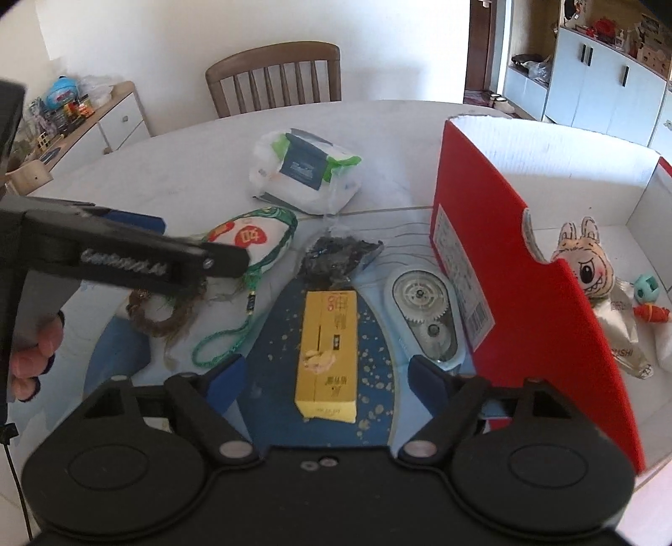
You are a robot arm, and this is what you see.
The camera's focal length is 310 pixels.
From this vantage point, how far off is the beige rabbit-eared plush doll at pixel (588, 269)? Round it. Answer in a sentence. The beige rabbit-eared plush doll at pixel (588, 269) appears at a camera distance of 15 cm.
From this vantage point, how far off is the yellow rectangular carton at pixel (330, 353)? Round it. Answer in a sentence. The yellow rectangular carton at pixel (330, 353) appears at a camera distance of 16 cm.
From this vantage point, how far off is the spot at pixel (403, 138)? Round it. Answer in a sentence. The spot at pixel (403, 138) appears at a camera distance of 36 cm.
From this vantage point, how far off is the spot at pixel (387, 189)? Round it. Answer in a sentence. The spot at pixel (387, 189) appears at a camera distance of 30 cm.
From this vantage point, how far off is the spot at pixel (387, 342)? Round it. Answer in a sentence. The spot at pixel (387, 342) appears at a camera distance of 20 cm.
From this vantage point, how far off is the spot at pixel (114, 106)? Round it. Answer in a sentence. The spot at pixel (114, 106) appears at a camera distance of 73 cm.
